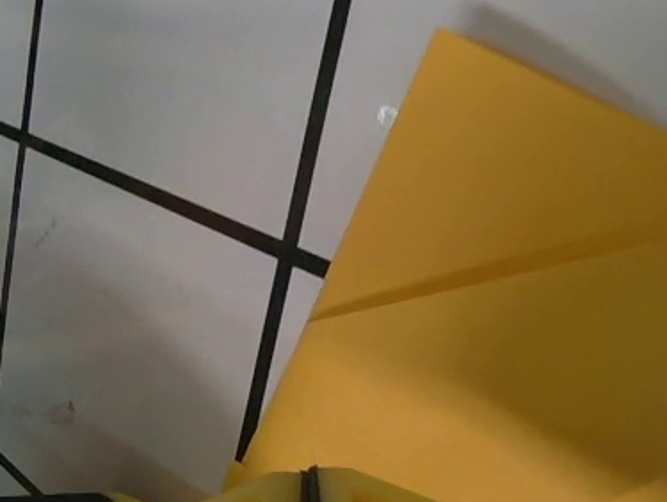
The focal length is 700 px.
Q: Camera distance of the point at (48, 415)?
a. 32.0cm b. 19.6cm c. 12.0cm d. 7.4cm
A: b
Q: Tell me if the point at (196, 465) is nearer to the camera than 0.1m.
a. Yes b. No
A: b
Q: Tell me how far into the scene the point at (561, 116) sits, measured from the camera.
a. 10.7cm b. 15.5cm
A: a
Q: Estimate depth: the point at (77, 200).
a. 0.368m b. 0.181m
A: b
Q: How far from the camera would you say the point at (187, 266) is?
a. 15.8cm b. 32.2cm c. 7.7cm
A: a
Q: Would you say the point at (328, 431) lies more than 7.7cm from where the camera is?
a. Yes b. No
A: a
